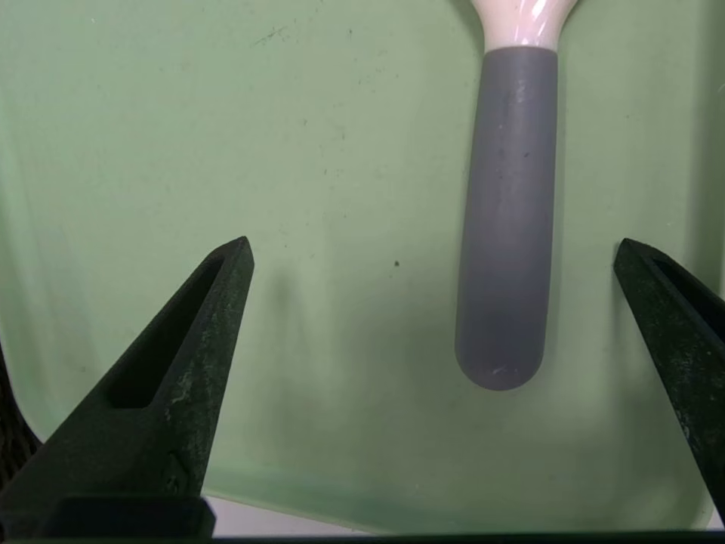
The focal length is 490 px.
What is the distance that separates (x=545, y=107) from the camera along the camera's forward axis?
0.112 m

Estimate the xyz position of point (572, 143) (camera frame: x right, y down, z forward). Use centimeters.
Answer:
(5.4, -3.3, 12.2)

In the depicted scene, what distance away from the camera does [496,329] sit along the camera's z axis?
0.402 feet

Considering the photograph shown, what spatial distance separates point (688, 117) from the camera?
0.111 meters

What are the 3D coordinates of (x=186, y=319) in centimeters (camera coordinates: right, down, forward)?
(-3.3, 0.9, 9.5)

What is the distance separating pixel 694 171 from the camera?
0.112 metres

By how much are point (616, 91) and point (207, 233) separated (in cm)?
13.5

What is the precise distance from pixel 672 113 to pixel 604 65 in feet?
0.066

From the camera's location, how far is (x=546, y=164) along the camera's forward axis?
0.370ft

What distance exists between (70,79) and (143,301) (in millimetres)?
85

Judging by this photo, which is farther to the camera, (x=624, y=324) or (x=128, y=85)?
(x=128, y=85)

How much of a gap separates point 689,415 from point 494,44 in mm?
92

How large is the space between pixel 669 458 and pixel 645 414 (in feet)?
0.047

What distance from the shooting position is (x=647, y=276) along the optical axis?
0.331 feet

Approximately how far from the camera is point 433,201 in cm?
14.0

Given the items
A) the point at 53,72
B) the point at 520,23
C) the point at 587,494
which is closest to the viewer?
the point at 520,23

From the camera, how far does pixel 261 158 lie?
0.159 m

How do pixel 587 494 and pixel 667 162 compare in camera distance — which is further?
pixel 587 494

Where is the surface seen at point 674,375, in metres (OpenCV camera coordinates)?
(0.062, 0.020, 0.092)

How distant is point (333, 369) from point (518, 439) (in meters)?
0.064

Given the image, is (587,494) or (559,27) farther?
(587,494)

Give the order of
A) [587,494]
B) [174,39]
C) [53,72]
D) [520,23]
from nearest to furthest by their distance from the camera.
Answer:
[520,23], [587,494], [174,39], [53,72]

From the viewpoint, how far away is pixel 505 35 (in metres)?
0.113
